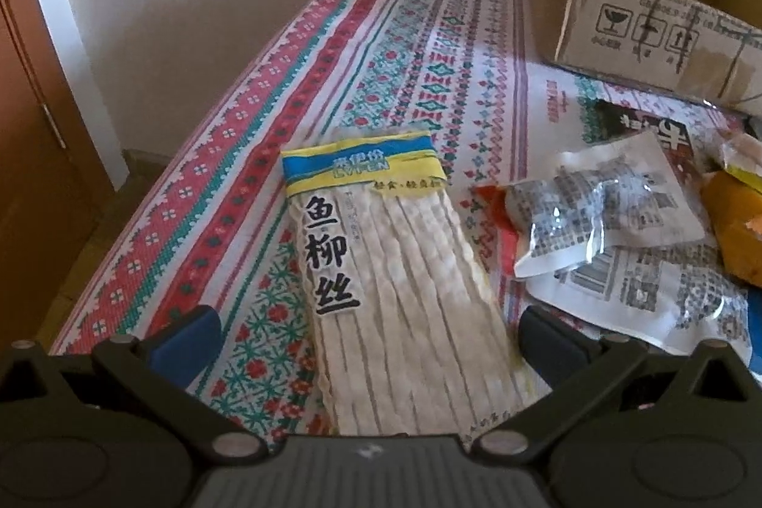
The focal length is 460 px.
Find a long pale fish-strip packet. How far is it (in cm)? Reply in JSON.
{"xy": [394, 276], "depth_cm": 15.7}
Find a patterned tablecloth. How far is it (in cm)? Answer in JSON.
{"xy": [406, 49], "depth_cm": 26.7}
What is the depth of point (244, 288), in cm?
16.1
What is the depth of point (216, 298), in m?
0.16
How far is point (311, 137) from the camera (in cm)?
21.9
